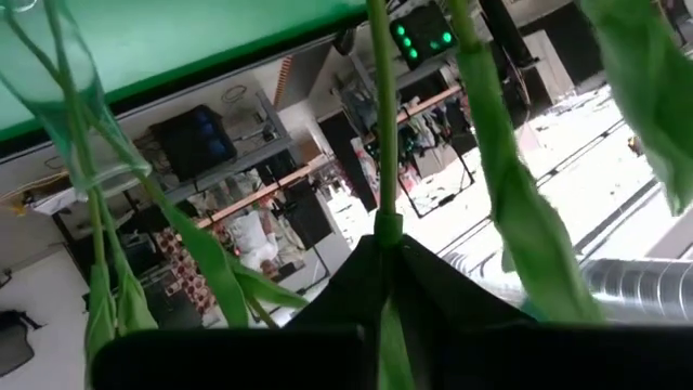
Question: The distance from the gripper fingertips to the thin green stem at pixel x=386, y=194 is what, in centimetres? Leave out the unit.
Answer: 2.0

